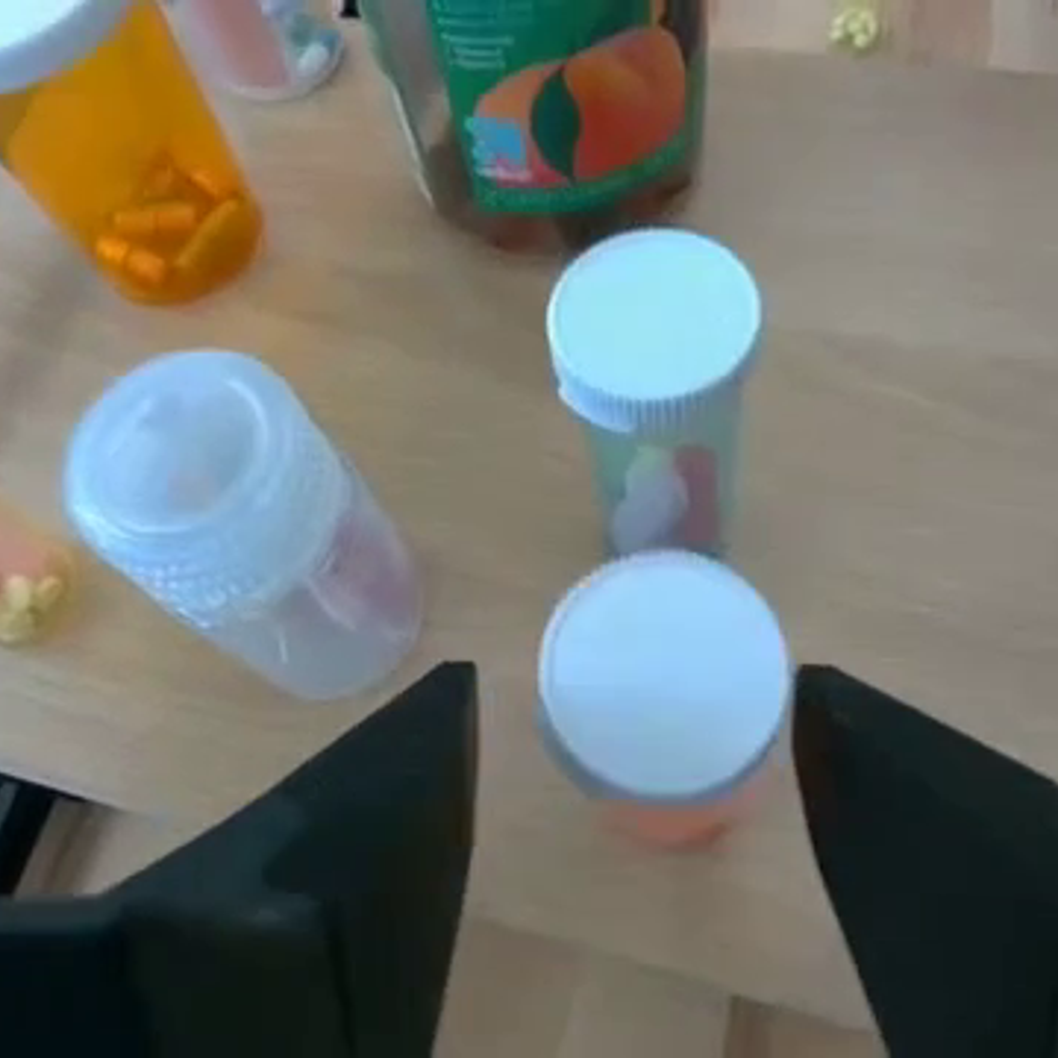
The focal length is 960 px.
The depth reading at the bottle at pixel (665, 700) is 9.5 cm.
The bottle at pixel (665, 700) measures 2.6 cm across.
